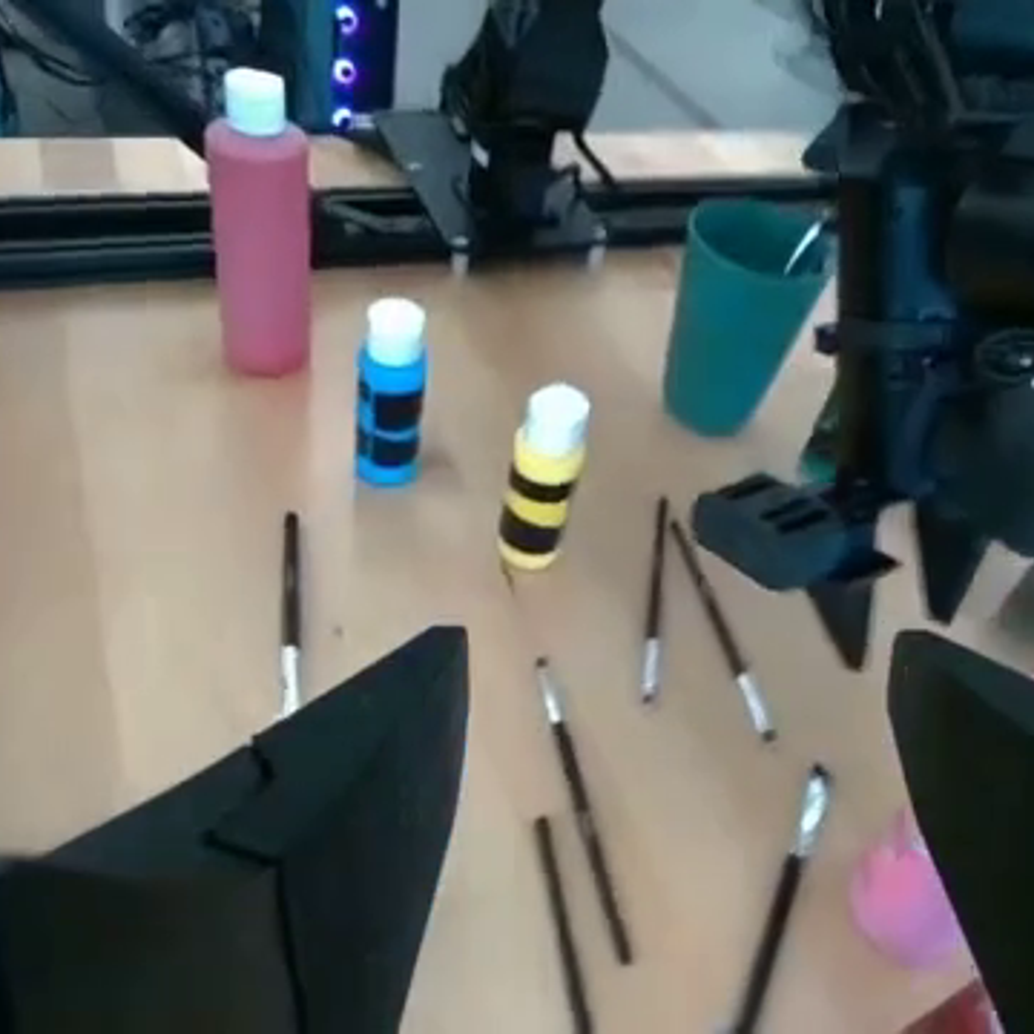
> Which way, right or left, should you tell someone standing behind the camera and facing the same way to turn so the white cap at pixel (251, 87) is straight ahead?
Left.
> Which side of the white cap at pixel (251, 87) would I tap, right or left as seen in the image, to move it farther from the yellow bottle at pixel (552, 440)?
Right.
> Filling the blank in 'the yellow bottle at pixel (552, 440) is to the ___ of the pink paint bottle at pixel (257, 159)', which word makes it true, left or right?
Right.
